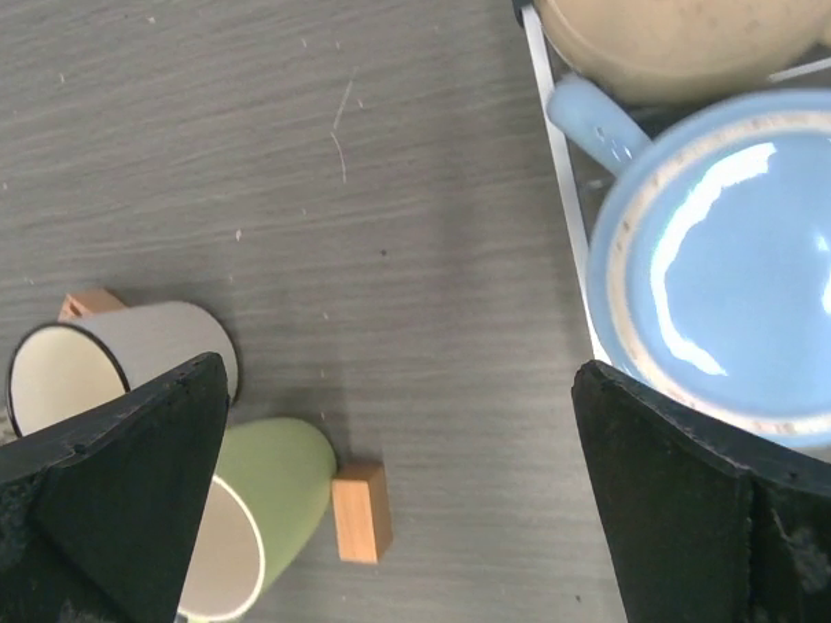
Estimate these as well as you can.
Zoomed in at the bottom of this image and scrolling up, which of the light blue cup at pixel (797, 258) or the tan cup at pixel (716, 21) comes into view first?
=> the light blue cup
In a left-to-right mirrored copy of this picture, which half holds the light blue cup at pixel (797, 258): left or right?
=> left
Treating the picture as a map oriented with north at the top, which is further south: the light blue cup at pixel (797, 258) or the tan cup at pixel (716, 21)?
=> the light blue cup
